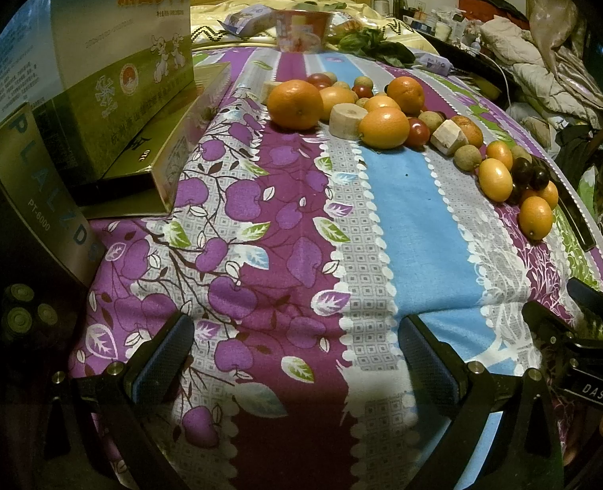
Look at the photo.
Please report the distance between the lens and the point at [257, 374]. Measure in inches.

3.3 inches

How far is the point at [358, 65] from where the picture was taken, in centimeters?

34.3 centimeters

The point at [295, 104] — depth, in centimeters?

16.1 centimeters

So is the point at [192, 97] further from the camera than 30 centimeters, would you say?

no

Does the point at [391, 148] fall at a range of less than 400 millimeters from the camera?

yes

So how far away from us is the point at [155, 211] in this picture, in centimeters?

11.2 centimeters

